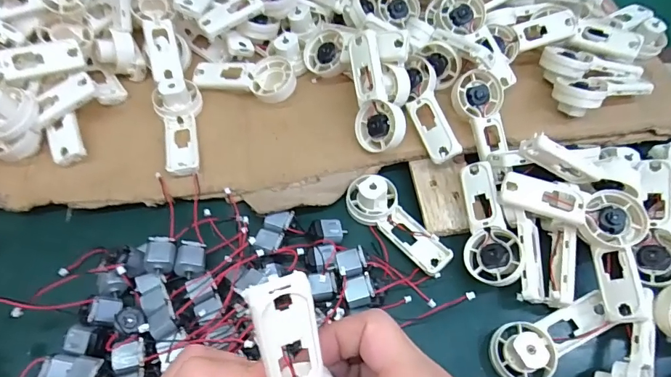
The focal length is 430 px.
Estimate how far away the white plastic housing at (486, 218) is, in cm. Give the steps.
Opposite edges: (486, 161), (491, 285)
Real span ≈ 9.2 cm
Span in the image = √((491 − 486)² + (285 − 161)²) = 124 px
Distance = focal length × real span ÷ span in the image = 430 × 9.2 ÷ 124 = 31.9 cm
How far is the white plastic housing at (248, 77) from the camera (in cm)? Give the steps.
Opposite edges: (193, 82), (295, 73)
Real span ≈ 8.9 cm
Span in the image = √((295 − 193)² + (82 − 73)²) = 102 px
Distance = focal length × real span ÷ span in the image = 430 × 8.9 ÷ 102 = 37.5 cm
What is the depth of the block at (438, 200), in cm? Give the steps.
Opposite edges: (456, 156), (456, 234)
Real span ≈ 6.2 cm
Span in the image = 234 − 156 = 78 px
Distance = focal length × real span ÷ span in the image = 430 × 6.2 ÷ 78 = 34.2 cm
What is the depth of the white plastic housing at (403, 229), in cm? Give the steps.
Opposite edges: (350, 183), (451, 260)
Real span ≈ 9.6 cm
Span in the image = √((451 − 350)² + (260 − 183)²) = 127 px
Distance = focal length × real span ÷ span in the image = 430 × 9.6 ÷ 127 = 32.5 cm
